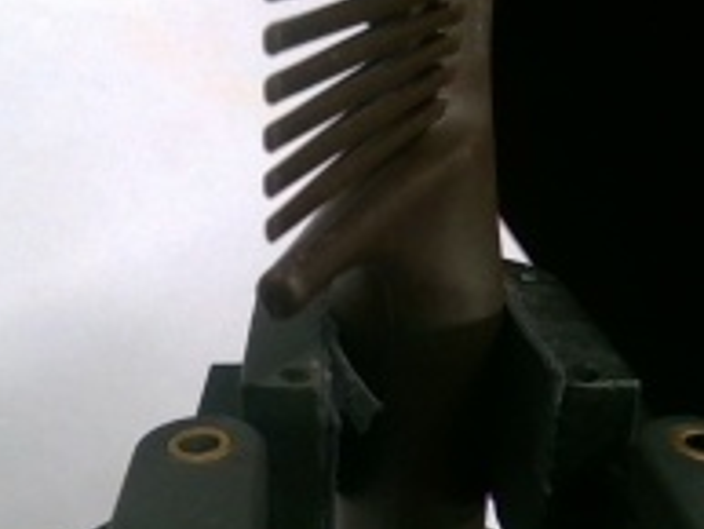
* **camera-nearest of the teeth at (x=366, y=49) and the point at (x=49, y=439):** The teeth at (x=366, y=49)
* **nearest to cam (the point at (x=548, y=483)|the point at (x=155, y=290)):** The point at (x=548, y=483)
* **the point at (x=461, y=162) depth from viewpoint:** 8.4 cm
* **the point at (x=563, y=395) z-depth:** 7.6 cm
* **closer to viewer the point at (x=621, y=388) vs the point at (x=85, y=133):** The point at (x=621, y=388)
